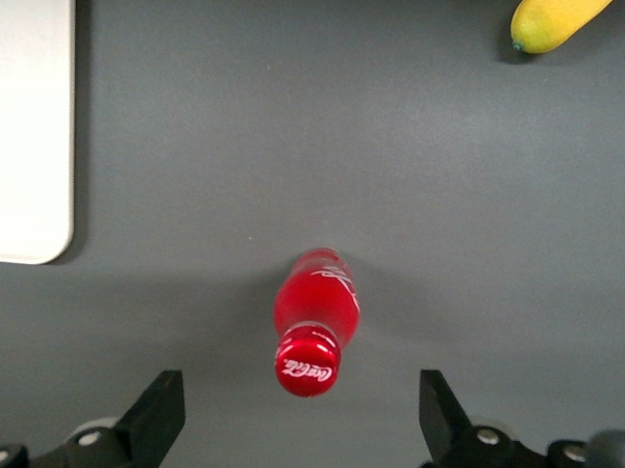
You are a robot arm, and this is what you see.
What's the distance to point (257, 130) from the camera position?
33.9 cm
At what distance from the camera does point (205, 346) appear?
35.8 cm
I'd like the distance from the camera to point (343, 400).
36.0 cm
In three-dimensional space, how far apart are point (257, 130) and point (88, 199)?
15.8 cm
